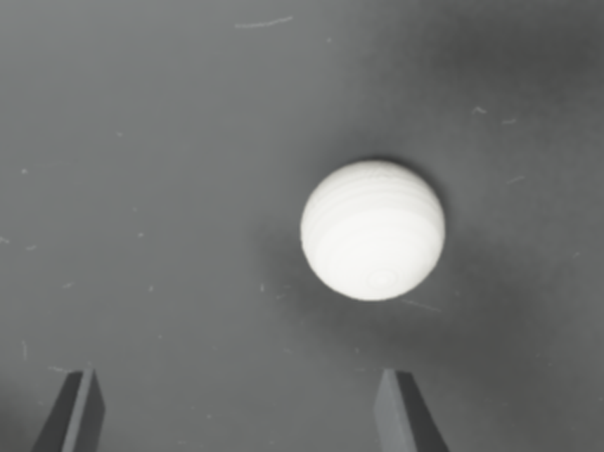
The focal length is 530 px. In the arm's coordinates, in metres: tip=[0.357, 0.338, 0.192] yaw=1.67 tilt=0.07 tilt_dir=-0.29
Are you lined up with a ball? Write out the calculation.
Ball: at (372, 229)
Spot straight below the gripper: (247, 107)
Gap right in the image: about 0.046 m
Gap up in the image: about -0.021 m
Image right, in the arm's axes = (cos(yaw), sin(yaw)) = (cos(1.67), sin(1.67)) = (-0.099, 0.995)
Image up, in the arm's axes = (-sin(yaw), cos(yaw)) = (-0.995, -0.099)
Move = gap right * image right + gap up * image up = 0.046 * (-0.099, 0.995) + (-0.021) * (-0.995, -0.099) = (0.016, 0.048) m
Target = tip + move = (0.357, 0.338) + (0.016, 0.048) = (0.373, 0.386) m
Distance to move = sqrt(0.016^2 + 0.048^2) = 0.051 m
Lined up (within 0.02 m)? 0.051 >= 0.02, so no
